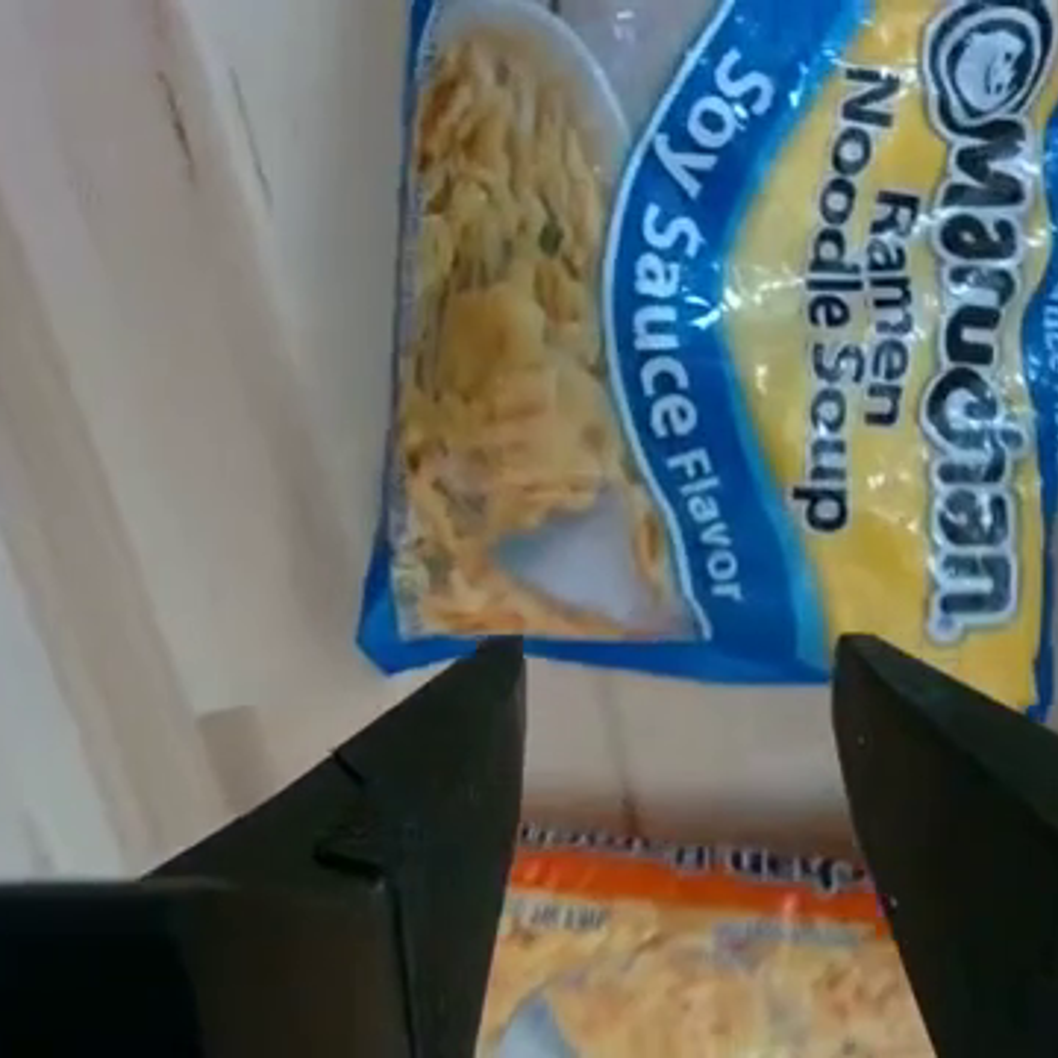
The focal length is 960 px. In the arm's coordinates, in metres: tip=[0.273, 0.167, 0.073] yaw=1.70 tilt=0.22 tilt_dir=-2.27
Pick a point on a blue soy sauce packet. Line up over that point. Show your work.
Blue soy sauce packet: pixel (739, 324)
Where the gripper would land: (719, 595)
Offset right in the picture: about 0.002 m
Offset up in the picture: about 0.040 m
Picture right, in the arm's axes = (cos(yaw), sin(yaw)) = (cos(1.70), sin(1.70)) = (-0.129, 0.992)
Picture up, in the arm's axes = (-sin(yaw), cos(yaw)) = (-0.992, -0.129)
Move = offset right * picture right + offset up * picture up = 0.002 * (-0.129, 0.992) + 0.040 * (-0.992, -0.129) = (-0.040, -0.003) m
New position = tip + move = (0.273, 0.167) + (-0.040, -0.003) = (0.233, 0.164) m
Distance to move = sqrt((-0.040)^2 + (-0.003)^2) = 0.040 m
Lined up already (within 0.02 m)? 0.040 >= 0.02, so no
